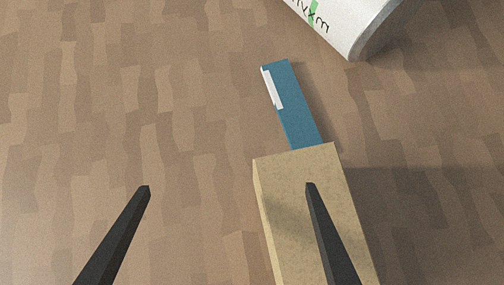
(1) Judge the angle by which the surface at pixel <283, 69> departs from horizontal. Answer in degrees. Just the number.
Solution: 0
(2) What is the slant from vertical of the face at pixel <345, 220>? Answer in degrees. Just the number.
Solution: 90
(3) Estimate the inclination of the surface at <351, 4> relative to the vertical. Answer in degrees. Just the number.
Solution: 36
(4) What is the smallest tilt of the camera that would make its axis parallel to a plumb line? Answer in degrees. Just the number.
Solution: 18
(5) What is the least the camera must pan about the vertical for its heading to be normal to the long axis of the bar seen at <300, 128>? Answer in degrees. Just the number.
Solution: 72
